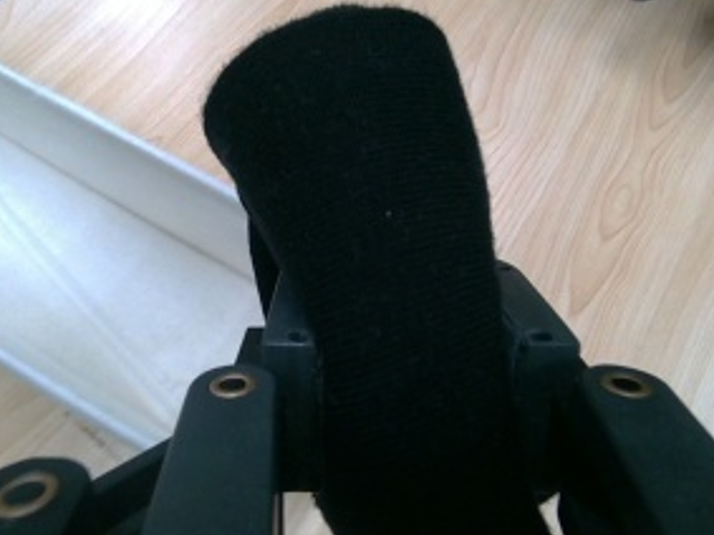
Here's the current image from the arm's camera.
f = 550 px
Prompt: Say the depth of pixel (x=54, y=278). Give it in inches. Round it. Leave out the unit.
Response: 12

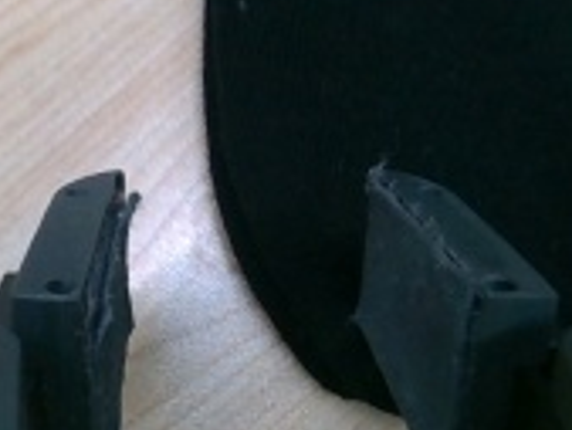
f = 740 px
Prompt: Say the depth of pixel (x=140, y=242). Give it in inches. Round it. Leave out the unit.
Response: 5

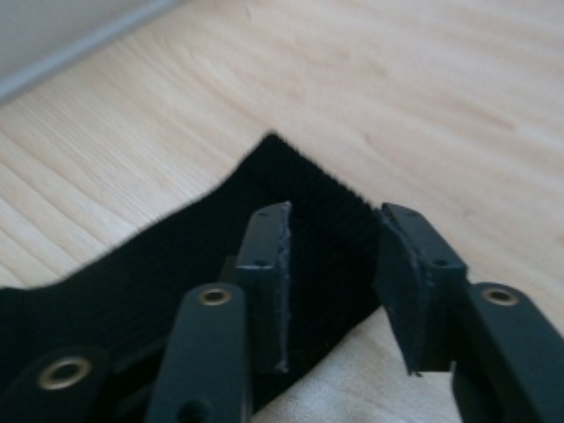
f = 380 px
Prompt: Say the depth of pixel (x=510, y=140). Give it in inches. Round it. Leave out the unit.
Response: 7

